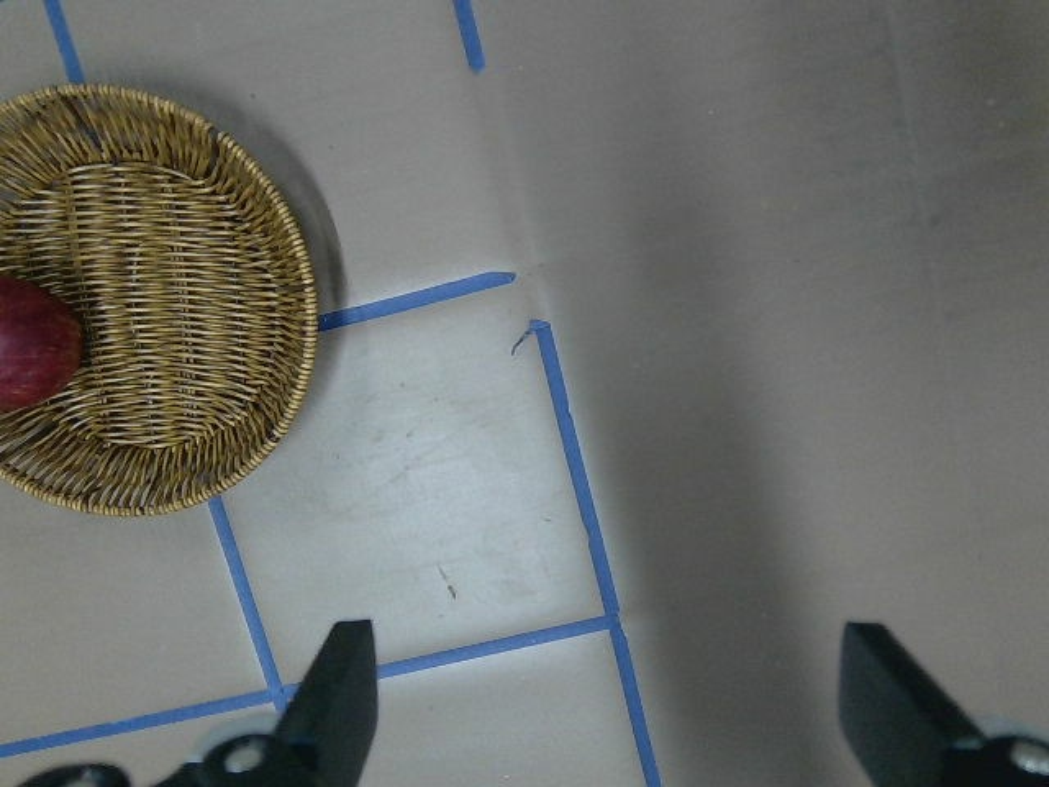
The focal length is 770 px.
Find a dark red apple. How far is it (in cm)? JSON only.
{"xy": [41, 340], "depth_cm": 43.4}
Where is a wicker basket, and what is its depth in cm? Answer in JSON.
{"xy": [140, 213], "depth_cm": 46.5}
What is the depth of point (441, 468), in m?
0.493
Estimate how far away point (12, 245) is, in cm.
46.9
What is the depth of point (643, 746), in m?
0.523
